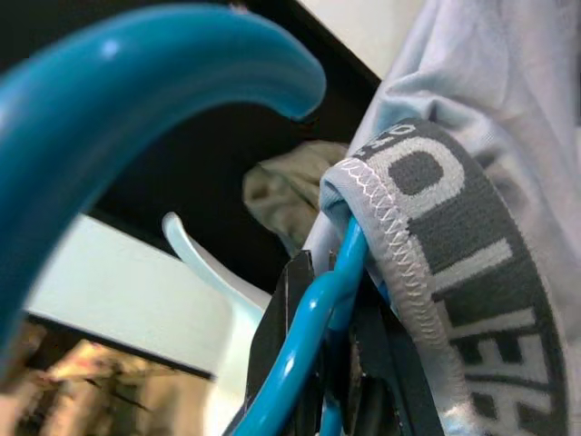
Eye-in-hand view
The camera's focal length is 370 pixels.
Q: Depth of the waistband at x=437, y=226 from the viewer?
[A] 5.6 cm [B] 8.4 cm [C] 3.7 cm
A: B
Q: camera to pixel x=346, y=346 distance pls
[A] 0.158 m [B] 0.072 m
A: B
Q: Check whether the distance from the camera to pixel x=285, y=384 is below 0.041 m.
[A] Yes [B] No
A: B
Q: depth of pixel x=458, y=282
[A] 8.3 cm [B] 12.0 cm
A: A
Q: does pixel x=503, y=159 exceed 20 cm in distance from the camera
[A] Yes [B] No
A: B
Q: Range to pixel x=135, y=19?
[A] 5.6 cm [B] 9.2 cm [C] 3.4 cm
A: A
